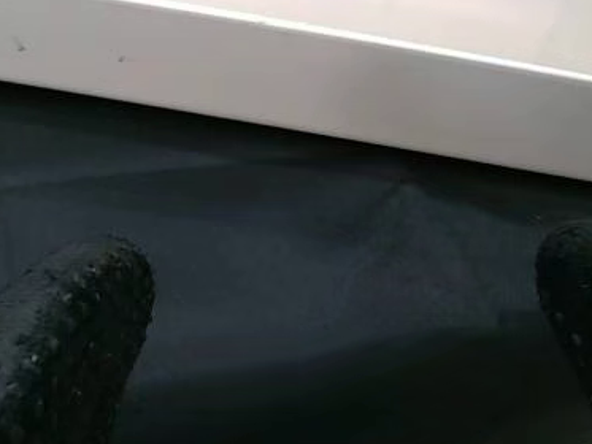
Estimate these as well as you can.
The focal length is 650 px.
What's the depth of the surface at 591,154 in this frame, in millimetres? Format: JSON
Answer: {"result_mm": 183}
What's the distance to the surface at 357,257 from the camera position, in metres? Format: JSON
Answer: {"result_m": 0.168}
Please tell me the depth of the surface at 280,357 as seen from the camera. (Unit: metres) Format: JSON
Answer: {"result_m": 0.149}
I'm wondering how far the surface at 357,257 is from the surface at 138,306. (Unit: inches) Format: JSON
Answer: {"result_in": 3.3}
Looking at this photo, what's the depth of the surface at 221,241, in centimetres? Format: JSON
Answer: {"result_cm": 16.6}
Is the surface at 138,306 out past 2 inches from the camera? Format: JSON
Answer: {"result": true}
